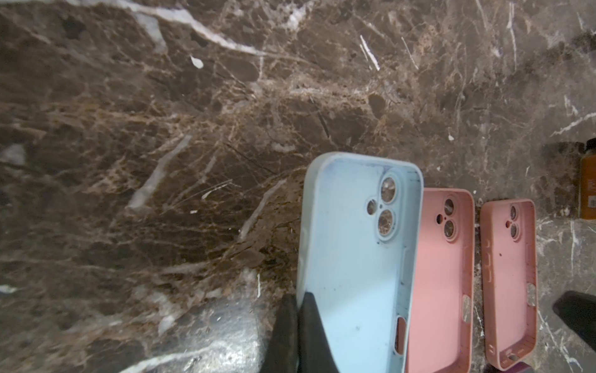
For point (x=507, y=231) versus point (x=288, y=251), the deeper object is point (x=507, y=231).
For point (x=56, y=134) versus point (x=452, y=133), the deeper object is point (x=452, y=133).
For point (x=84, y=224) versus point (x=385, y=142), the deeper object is point (x=385, y=142).
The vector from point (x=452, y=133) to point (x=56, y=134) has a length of 26.5 centimeters.
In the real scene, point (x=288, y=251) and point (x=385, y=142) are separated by 10.4 centimeters, point to point.
